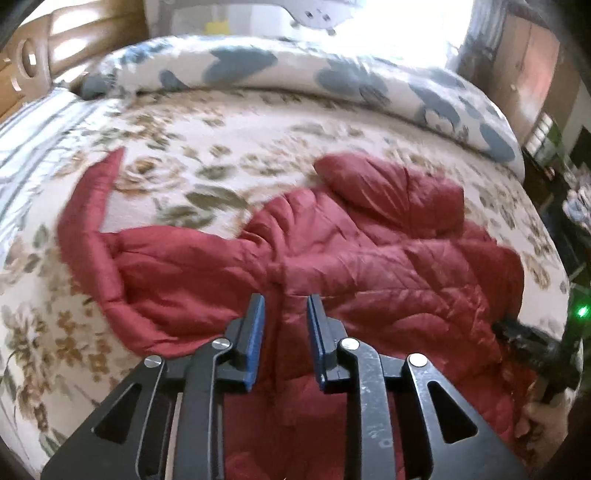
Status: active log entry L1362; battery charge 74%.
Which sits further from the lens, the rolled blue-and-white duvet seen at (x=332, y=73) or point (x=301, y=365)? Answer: the rolled blue-and-white duvet seen at (x=332, y=73)
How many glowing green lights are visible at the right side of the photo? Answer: There is one glowing green light.
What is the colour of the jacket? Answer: The jacket is dark red.
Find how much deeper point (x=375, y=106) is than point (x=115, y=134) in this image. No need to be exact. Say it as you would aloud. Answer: one hundred seventy-nine millimetres
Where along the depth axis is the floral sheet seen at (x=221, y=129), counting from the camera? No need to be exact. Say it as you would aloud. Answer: four hundred fifteen millimetres
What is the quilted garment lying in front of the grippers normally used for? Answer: It is normally worn to keep a person warm in cold weather.
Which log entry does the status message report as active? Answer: Log entry L1362.
